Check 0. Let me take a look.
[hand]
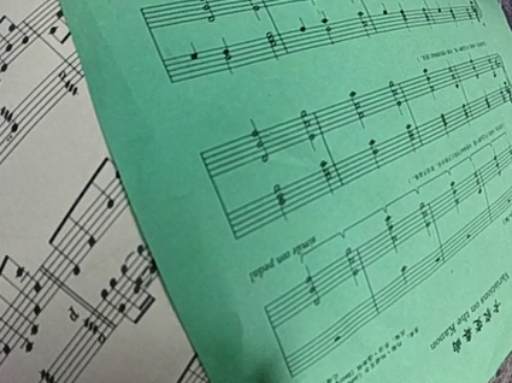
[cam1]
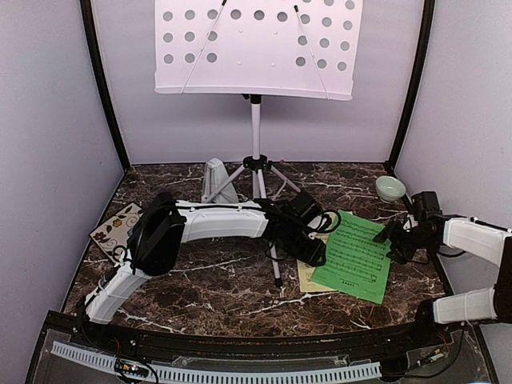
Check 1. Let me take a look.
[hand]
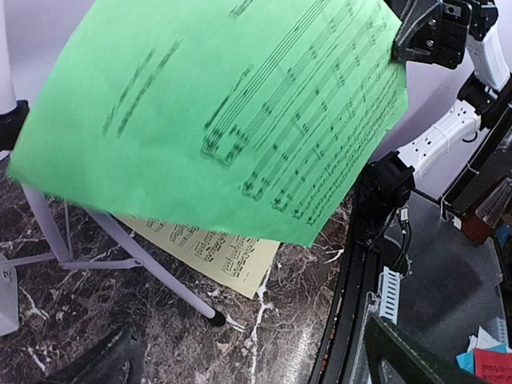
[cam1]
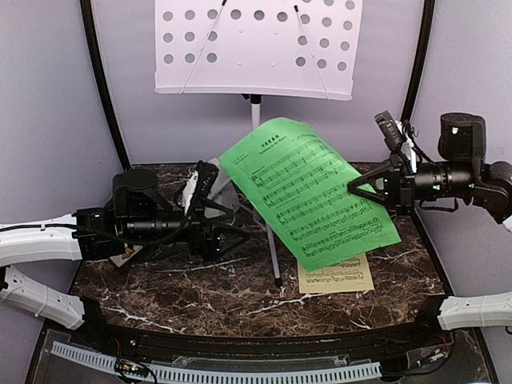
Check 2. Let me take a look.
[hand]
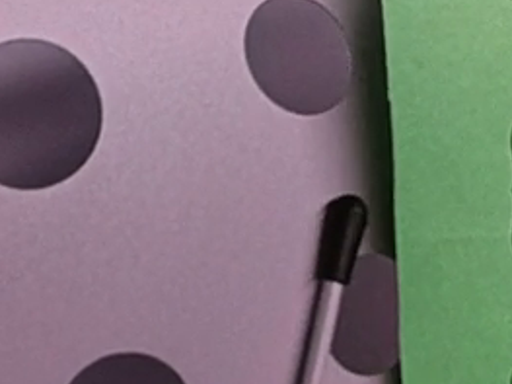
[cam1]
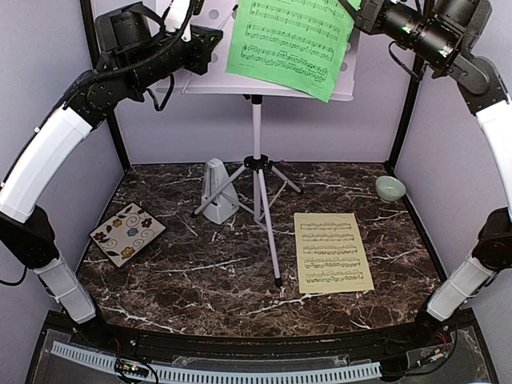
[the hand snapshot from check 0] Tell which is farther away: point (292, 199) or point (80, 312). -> point (292, 199)
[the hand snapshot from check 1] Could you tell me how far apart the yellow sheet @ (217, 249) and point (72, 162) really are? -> 0.362 m
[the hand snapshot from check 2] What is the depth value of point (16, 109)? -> 0.083 m
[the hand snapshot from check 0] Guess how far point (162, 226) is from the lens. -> 0.099 m
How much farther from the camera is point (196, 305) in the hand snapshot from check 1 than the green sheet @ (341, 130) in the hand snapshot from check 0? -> 0.173 m
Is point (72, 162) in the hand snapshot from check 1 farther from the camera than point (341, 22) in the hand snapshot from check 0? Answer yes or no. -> no
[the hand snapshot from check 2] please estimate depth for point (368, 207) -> 0.104 m
